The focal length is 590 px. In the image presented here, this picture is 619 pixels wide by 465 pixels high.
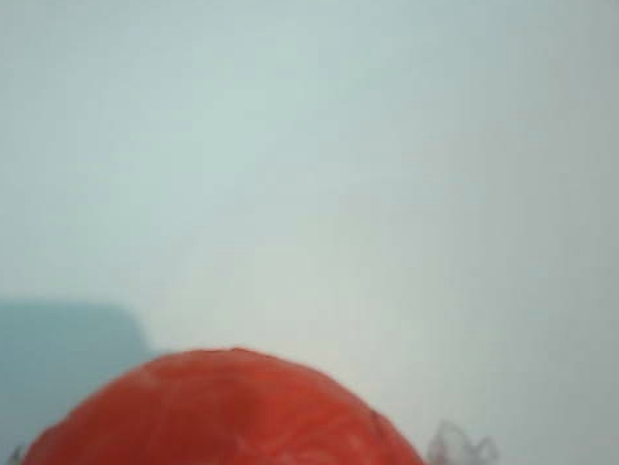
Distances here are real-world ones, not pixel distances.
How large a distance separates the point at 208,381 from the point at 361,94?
0.384 feet

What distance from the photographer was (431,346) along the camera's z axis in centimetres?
16.8

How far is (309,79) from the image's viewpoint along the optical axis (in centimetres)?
17.6

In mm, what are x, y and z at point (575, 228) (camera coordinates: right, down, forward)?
(80, -1, 183)

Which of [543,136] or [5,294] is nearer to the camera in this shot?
[5,294]

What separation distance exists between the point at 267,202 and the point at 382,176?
0.115 ft

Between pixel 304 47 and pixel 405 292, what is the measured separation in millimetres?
77

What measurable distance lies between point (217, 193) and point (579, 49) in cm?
12.4

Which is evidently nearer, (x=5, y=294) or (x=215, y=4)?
(x=5, y=294)

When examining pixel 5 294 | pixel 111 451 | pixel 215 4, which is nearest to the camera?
pixel 111 451

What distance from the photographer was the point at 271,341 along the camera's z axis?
160mm

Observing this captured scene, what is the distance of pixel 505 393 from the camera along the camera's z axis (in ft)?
0.556

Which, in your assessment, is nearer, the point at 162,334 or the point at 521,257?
the point at 162,334

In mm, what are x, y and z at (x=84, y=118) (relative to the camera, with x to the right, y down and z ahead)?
(-61, -31, 161)

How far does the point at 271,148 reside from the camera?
17.0 cm

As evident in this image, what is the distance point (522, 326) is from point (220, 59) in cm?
11.6

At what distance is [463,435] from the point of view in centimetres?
16.4

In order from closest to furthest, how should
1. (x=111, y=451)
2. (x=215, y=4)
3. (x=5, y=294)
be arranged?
(x=111, y=451) < (x=5, y=294) < (x=215, y=4)

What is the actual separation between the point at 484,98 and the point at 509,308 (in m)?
0.064

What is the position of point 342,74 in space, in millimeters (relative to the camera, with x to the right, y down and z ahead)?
(10, -47, 178)

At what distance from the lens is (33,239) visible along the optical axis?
153 mm

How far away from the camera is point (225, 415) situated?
0.076m

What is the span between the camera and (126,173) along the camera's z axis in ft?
0.527
